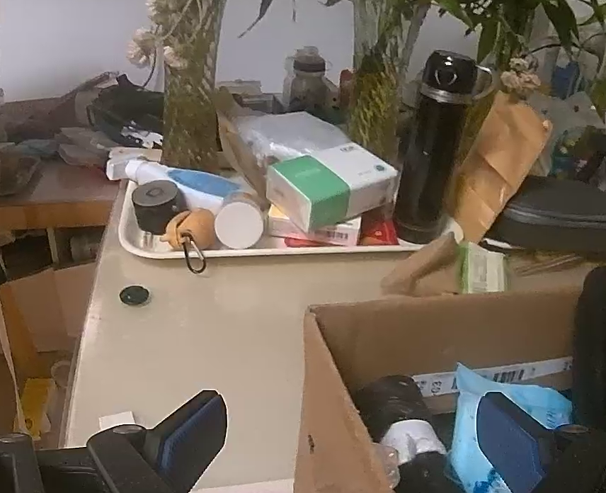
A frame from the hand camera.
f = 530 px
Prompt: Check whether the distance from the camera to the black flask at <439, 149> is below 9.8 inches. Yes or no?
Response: No.

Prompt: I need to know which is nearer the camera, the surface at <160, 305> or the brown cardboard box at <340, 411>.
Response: brown cardboard box at <340, 411>

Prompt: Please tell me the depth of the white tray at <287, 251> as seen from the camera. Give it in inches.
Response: 23.0

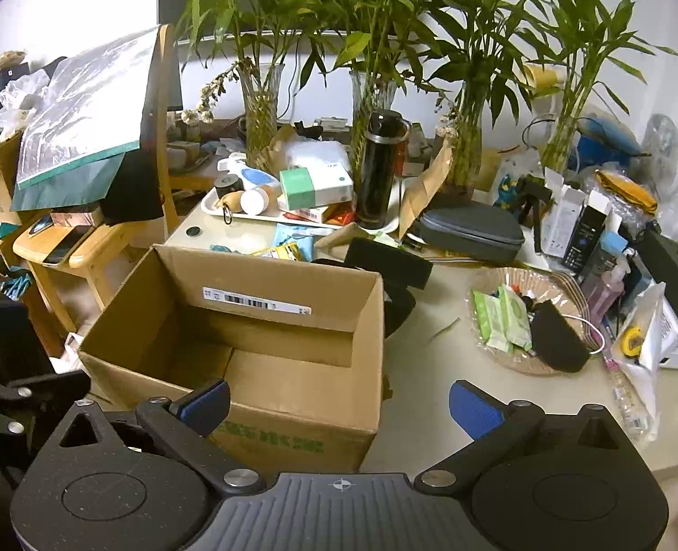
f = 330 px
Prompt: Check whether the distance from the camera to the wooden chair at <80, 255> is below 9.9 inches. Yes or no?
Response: No.

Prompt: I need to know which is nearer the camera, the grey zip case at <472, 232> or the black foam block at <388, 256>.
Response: black foam block

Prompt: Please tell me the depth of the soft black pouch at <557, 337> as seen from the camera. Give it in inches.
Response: 17.1

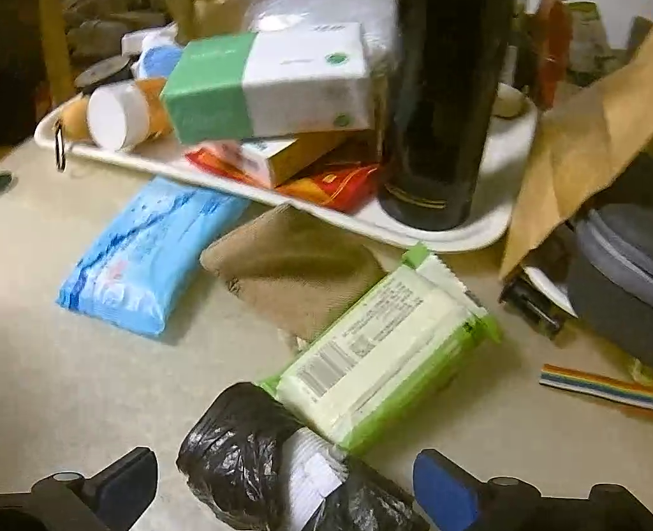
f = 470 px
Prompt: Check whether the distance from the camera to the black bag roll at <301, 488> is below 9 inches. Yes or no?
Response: Yes.

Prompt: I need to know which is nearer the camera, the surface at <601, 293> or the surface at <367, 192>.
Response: surface at <601, 293>

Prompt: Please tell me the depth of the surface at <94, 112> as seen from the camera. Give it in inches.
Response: 13.3

